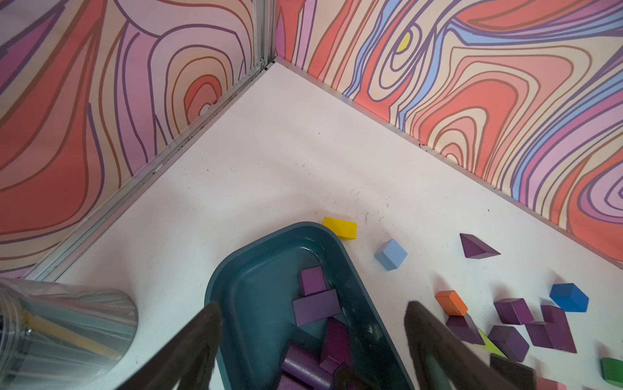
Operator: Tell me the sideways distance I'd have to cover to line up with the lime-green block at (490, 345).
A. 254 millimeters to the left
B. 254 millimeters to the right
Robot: B. 254 millimeters to the right
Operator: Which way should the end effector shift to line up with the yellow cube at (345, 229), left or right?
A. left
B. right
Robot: B. right
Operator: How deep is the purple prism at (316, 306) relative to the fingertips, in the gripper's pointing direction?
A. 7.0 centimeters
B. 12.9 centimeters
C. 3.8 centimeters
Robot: B. 12.9 centimeters
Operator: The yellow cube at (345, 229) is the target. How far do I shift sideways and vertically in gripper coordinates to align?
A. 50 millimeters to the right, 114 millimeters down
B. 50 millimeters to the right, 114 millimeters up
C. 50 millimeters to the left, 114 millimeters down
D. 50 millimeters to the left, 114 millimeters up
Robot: A. 50 millimeters to the right, 114 millimeters down
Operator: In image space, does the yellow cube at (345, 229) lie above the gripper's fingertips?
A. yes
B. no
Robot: A. yes
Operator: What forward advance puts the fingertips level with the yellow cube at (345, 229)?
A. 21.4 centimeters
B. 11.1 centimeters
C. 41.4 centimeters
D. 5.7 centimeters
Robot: A. 21.4 centimeters
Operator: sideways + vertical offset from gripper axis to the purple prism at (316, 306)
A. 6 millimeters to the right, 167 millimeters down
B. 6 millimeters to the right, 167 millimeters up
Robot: A. 6 millimeters to the right, 167 millimeters down
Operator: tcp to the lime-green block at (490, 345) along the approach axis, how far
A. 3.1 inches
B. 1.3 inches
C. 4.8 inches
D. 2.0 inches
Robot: C. 4.8 inches
